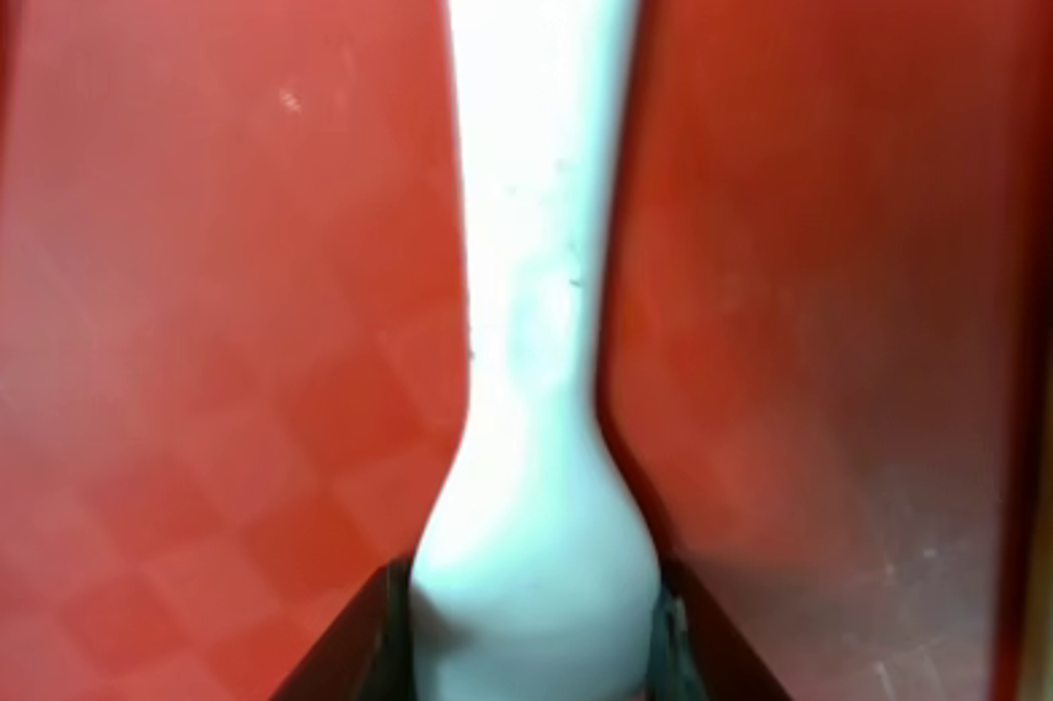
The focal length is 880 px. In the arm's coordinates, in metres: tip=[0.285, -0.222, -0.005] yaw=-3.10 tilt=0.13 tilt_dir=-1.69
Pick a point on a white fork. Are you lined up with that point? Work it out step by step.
White fork: at (533, 568)
Where the gripper would land: (530, 609)
Offset right in the picture ≈ -0.001 m
Offset up in the picture ≈ 0.011 m
Picture right, in the arm's axes = (cos(yaw), sin(yaw)) = (cos(-3.10), sin(-3.10)) = (-0.999, -0.042)
Picture up, in the arm's axes = (-sin(yaw), cos(yaw)) = (0.042, -0.999)
Move = offset right × picture right + offset up × picture up = -0.001 × (-0.999, -0.042) + 0.011 × (0.042, -0.999) = (0.001, -0.011) m
New position = tip + move = (0.285, -0.222) + (0.001, -0.011) = (0.286, -0.233) m
Distance to move = √(0.001² + (-0.011)²) = 0.011 m
Lined up (within 0.02 m)? 0.011 < 0.02, so yes
